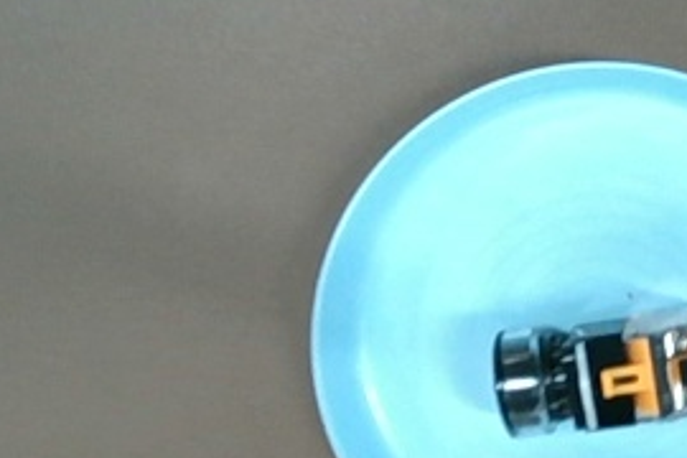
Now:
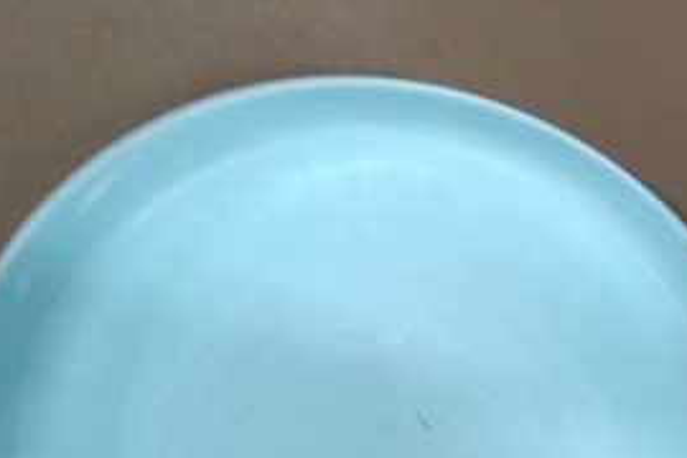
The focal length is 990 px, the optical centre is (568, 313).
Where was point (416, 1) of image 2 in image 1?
[614, 5]
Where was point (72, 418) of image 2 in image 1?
[393, 309]
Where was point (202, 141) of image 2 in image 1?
[480, 113]
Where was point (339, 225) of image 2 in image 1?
[571, 163]
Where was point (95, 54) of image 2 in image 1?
[394, 58]
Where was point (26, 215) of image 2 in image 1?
[350, 172]
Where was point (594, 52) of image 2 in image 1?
out of view
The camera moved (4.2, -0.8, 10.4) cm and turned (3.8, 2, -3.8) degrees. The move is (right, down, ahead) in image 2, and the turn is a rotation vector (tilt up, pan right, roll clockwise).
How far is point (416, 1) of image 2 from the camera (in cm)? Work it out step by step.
In image 1: (614, 5)
Lens distortion: small
Without the rotation = (614, 5) rotated by (-3.8, -2, 3.8) degrees = (597, 78)
Parallax in x = 597 − 416 = 181 px
Pixels from centre = 597 − 568 = 29 px
Depth = (focal length × move right − pixels from centre × move ahead) / parallax = (990 × 4.2 − 29 × 10.4) / 181 = (4158 − 301.6) / 181 = 3856.4 / 181 = 21.3 cm
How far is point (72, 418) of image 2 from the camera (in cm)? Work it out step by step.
In image 1: (393, 309)
Lens distortion: small
Without the rotation = (393, 309) rotated by (-3.8, -2, 3.8) degrees = (355, 362)
Parallax in x = 355 − 72 = 283 px
Pixels from centre = 355 − 568 = -213 px
Depth = (focal length × move right − pixels from centre × move ahead) / parallax = (990 × 4.2 − (-213) × 10.4) / 283 = (4158 − (-2215.2)) / 283 = 6373.2 / 283 = 22.5 cm
